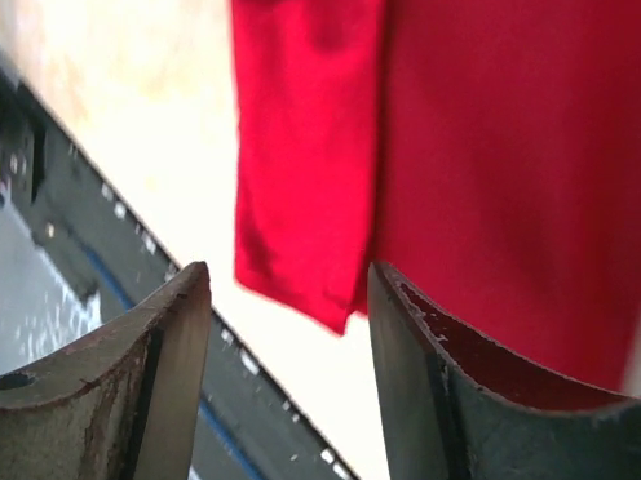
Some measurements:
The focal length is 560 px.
Q1. By how much, and which way, is the napkin @ <530, 74> off to the side of the gripper?
Options: 6.5 cm right | 6.5 cm left
A1. 6.5 cm right

Q2. If the gripper moves 6 cm in the direction it points, is it still short of the napkin @ <530, 74>, or not?
Options: No | Yes
A2. No

